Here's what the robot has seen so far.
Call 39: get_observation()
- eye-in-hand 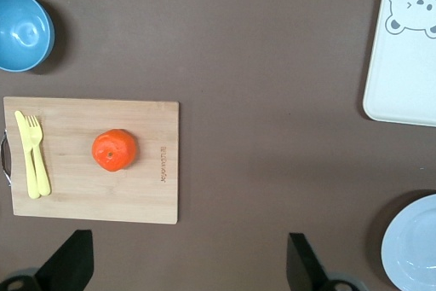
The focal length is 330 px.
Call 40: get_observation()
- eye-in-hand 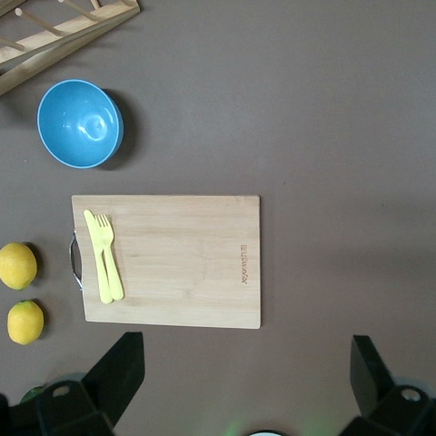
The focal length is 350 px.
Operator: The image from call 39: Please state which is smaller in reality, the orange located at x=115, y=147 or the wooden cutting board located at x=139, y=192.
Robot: orange
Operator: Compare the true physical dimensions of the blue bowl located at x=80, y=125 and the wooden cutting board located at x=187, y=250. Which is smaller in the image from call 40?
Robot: blue bowl
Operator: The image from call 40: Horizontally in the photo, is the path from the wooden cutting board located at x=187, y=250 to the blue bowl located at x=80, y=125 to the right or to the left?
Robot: left
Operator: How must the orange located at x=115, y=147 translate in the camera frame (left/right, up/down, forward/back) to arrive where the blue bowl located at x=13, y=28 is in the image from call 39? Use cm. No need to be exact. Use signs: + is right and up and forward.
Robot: [-19, +21, +2]
